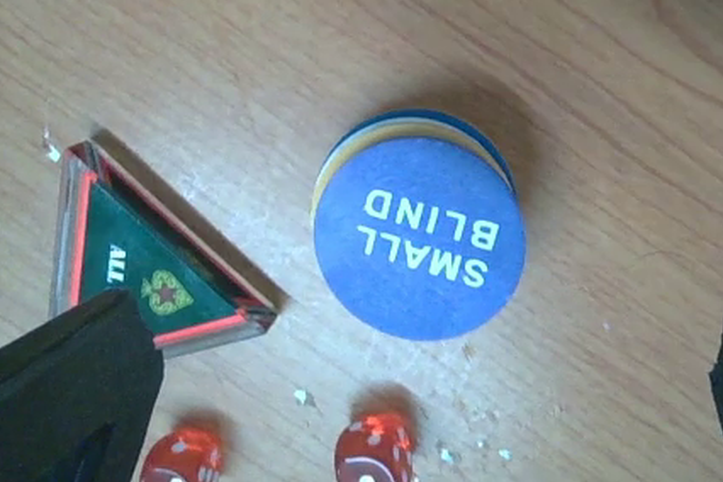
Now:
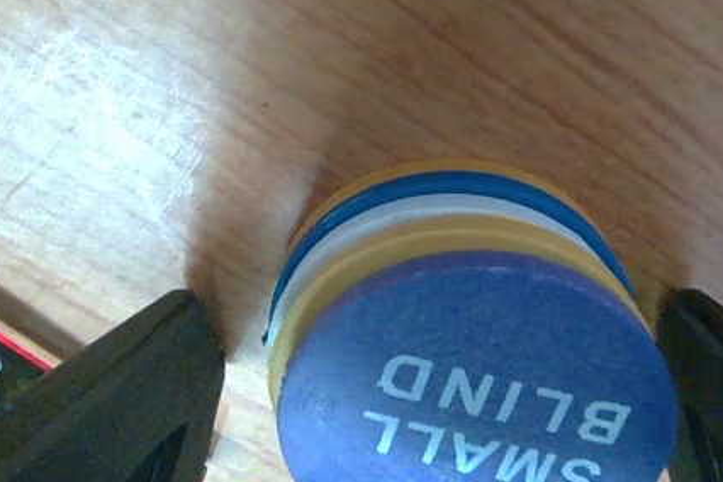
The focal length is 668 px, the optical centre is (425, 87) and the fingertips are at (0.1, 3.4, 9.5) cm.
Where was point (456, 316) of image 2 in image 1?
[401, 166]
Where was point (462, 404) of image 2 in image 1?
[408, 221]
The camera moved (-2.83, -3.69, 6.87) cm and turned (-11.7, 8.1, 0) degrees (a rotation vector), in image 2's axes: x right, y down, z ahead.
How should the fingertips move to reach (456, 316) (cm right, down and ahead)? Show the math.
Same point in image 1: (401, 166)
Lens distortion: small
Without the rotation = (401, 166) rotated by (11.7, -8.1, 0) degrees = (305, 29)
Shift in y = 29 - 316 = -287 px
Pixels from centre = 29 - 87 = -58 px
Depth = (focal length * move down - pixels from centre * move ahead) / shift = (668 * (-3.69) - (-58) * 6.87) / (-287) = (-2464.92 - (-398.46)) / (-287) = -2066.46 / (-287) = 7.2 cm
Right of the camera = (x - centre x) * depth / focal length = (456 - 425) * 7.2 / 668 = 0.3 cm
Down from the camera = (y - centre y) * depth / focal length = (316 - 87) * 7.2 / 668 = 2.5 cm
Offset = (right, down, depth) - fingertips = (0.3, 2.5, 7.2) - (0.1, 3.4, 9.5) = (0.2, -0.9, -2.3) cm
Would the fingertips close on that exact spot? no
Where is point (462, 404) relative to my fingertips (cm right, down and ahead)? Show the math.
Same point in image 1: (408, 221)
Lens distortion: small
Without the rotation = (408, 221) rotated by (11.7, -8.1, 0) degrees = (313, 83)
Shift in y = 83 - 404 = -321 px
Pixels from centre = 83 - 87 = -4 px
Depth = (focal length * move down - pixels from centre * move ahead) / shift = (668 * (-3.69) - (-4) * 6.87) / (-321) = (-2464.92 - (-27.48)) / (-321) = -2437.44 / (-321) = 7.6 cm
Right of the camera = (x - centre x) * depth / focal length = (462 - 425) * 7.6 / 668 = 0.4 cm
Down from the camera = (y - centre y) * depth / focal length = (404 - 87) * 7.6 / 668 = 3.6 cm
Offset = (right, down, depth) - fingertips = (0.4, 3.6, 7.6) - (0.1, 3.4, 9.5) = (0.3, 0.2, -1.9) cm
Would the fingertips close on that exact spot? yes
